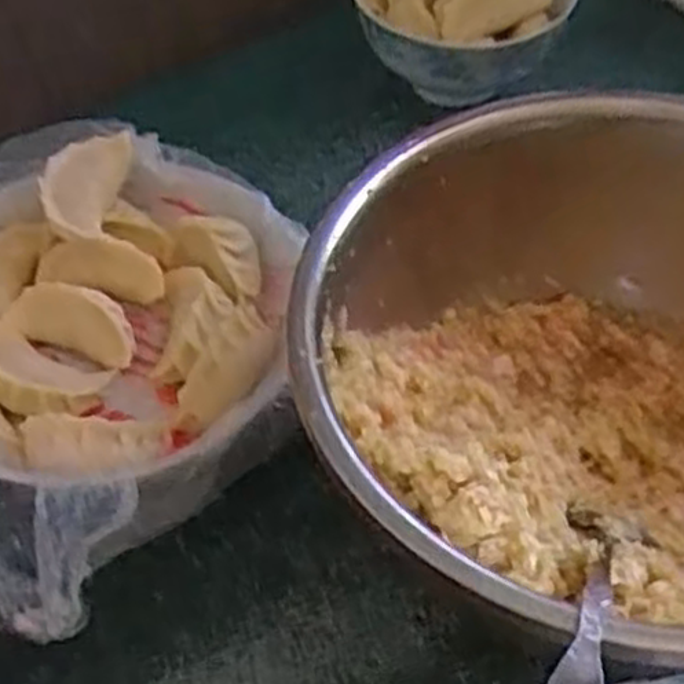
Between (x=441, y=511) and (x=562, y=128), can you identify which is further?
(x=562, y=128)

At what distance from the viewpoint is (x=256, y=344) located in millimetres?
462

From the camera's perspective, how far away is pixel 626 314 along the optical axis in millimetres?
496

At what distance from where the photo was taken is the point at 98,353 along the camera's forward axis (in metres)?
0.482

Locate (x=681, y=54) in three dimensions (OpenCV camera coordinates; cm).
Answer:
(22.6, -18.7, 70.4)

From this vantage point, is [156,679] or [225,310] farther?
[225,310]

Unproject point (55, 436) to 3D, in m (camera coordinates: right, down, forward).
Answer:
(-0.121, 0.041, 0.429)

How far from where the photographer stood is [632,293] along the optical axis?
494 millimetres

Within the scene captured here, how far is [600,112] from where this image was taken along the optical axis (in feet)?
1.455

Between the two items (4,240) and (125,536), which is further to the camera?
(4,240)

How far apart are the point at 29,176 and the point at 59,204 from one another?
2.0cm

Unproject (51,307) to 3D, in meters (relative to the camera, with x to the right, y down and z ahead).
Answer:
(-0.137, -0.014, 0.485)

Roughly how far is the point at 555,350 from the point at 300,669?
19.8cm

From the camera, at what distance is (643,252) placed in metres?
0.483

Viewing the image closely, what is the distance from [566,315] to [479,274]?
0.155 feet

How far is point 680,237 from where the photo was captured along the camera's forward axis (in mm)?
475

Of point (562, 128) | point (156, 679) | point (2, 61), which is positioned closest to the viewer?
point (156, 679)

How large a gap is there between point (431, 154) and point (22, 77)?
585 mm

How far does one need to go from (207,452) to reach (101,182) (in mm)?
173

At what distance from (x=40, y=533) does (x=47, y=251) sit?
0.568 feet

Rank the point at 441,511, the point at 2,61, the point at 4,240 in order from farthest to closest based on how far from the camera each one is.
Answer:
the point at 2,61 > the point at 4,240 > the point at 441,511

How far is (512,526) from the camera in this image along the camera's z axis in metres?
0.344

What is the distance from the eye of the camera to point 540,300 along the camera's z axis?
0.497 m
